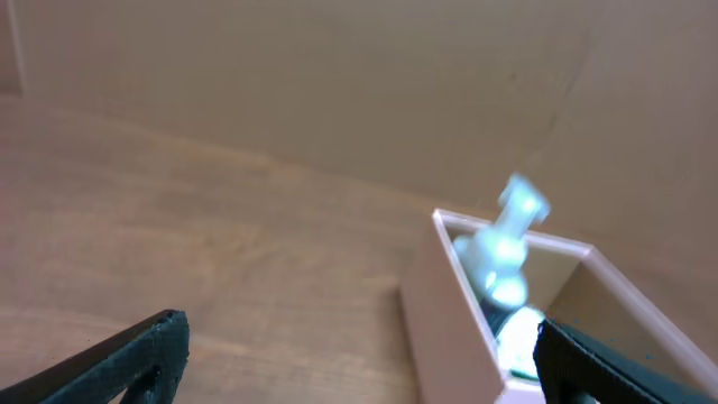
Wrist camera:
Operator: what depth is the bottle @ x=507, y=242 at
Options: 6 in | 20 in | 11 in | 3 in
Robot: 11 in
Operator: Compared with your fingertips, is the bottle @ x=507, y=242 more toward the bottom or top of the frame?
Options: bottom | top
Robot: top
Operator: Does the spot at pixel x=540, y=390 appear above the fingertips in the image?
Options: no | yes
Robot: no
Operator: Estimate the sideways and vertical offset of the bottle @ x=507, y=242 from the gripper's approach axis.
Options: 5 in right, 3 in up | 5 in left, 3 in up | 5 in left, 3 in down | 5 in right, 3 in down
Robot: 5 in right, 3 in down
